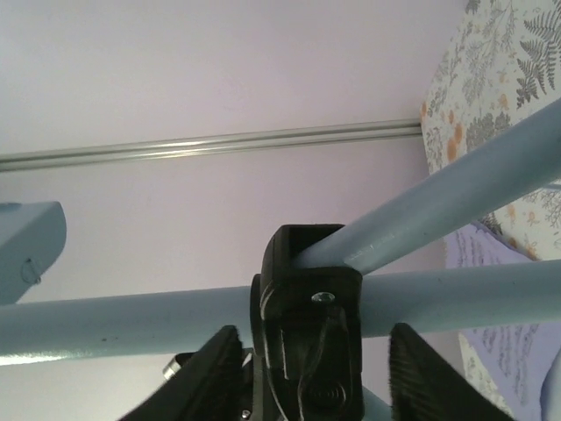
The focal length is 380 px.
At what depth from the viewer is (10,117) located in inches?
29.07

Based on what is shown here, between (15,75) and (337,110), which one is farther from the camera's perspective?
(337,110)

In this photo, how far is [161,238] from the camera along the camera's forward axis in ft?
2.64

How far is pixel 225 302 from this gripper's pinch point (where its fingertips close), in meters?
0.03

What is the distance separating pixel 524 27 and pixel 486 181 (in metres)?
0.42

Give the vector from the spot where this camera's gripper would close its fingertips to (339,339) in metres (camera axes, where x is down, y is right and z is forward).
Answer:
(-0.003, 0.005, -0.004)

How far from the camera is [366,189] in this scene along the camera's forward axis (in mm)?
788

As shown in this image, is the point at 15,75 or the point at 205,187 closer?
the point at 15,75

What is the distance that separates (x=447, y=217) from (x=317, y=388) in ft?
0.17

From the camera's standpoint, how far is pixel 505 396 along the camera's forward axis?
1.550ft

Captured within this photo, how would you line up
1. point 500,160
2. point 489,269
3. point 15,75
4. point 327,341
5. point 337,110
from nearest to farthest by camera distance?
1. point 500,160
2. point 327,341
3. point 489,269
4. point 15,75
5. point 337,110

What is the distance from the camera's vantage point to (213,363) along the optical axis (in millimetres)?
72

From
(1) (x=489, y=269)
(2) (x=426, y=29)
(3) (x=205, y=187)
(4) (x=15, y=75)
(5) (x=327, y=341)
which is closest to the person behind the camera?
(5) (x=327, y=341)

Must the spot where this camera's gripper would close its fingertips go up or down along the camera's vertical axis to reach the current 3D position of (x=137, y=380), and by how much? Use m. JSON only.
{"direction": "down", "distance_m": 0.291}

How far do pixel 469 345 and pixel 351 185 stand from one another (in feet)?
1.24

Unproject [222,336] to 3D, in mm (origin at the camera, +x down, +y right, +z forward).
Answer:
(27, -12, 82)

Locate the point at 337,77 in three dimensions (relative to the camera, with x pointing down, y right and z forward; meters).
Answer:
(-0.232, 0.102, 0.654)

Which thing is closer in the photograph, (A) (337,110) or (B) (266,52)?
(B) (266,52)

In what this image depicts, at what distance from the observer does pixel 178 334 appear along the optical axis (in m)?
0.11

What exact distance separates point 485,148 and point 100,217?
87.2cm

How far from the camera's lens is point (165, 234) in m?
0.81

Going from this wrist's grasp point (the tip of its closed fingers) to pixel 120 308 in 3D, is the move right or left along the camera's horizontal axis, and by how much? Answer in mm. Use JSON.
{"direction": "left", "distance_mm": 58}

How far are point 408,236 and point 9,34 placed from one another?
0.66 metres

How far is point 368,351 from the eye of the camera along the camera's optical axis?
0.69m

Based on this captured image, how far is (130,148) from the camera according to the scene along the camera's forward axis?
85.2 centimetres

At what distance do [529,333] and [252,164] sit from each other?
1.968 feet

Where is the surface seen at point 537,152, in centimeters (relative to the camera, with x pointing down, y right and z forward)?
(-1.1, 4.7, 6.5)
